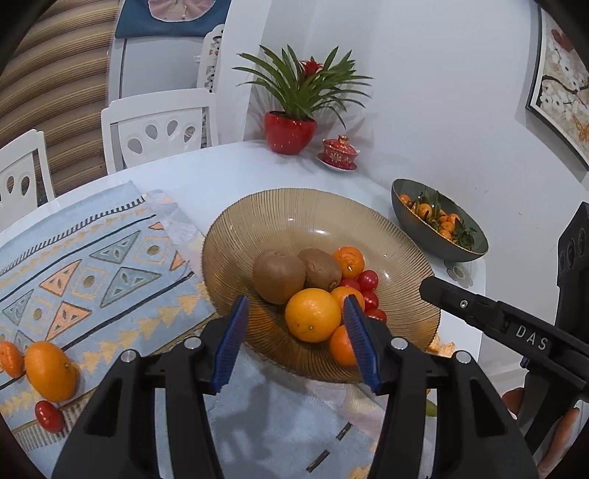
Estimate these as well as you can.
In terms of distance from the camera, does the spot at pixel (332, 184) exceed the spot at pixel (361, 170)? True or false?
false
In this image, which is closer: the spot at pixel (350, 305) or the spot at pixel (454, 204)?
the spot at pixel (350, 305)
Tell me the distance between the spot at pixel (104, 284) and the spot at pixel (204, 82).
31.4 in
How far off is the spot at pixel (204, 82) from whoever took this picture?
25.4 in
